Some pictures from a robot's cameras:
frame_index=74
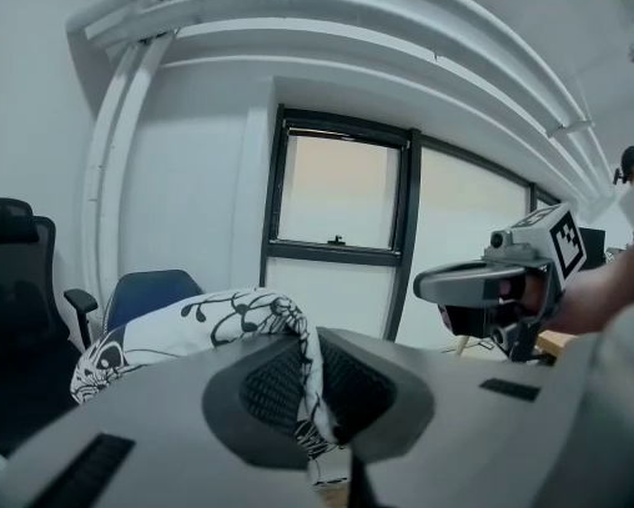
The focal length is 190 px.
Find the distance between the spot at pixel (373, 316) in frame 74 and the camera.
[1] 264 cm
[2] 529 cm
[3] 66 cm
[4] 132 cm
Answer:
4
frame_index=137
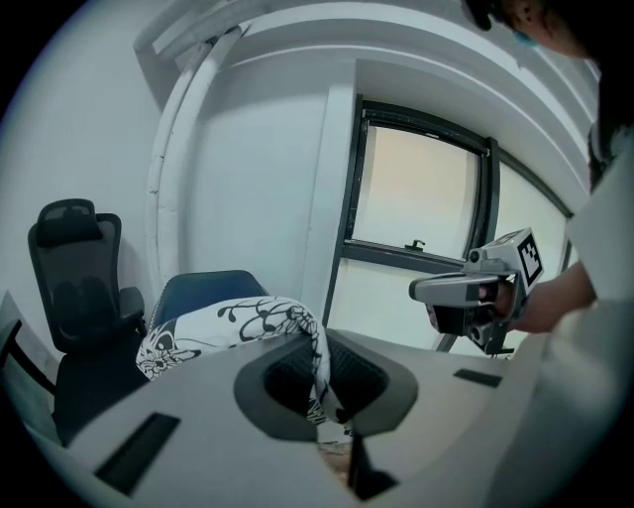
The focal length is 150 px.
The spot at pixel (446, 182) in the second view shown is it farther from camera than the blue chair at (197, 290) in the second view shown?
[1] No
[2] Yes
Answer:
2
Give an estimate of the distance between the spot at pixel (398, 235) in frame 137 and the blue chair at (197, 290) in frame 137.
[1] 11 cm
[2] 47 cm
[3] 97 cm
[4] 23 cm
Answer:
3
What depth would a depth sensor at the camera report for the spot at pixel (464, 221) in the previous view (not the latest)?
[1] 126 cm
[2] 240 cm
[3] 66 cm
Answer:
1
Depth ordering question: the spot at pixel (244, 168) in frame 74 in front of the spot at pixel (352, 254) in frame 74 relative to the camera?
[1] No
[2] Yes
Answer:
2
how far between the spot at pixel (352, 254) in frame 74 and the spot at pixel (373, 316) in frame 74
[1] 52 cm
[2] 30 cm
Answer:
1
